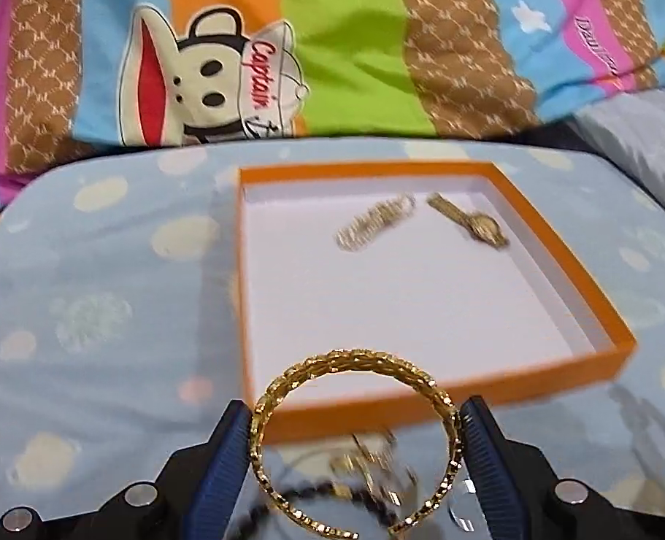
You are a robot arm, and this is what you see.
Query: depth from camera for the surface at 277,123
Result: 47.1 centimeters
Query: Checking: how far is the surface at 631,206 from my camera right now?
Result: 37.5 centimeters
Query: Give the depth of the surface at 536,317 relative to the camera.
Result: 25.9 centimeters
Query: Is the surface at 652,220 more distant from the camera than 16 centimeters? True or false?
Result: true
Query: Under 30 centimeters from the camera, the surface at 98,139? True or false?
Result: false
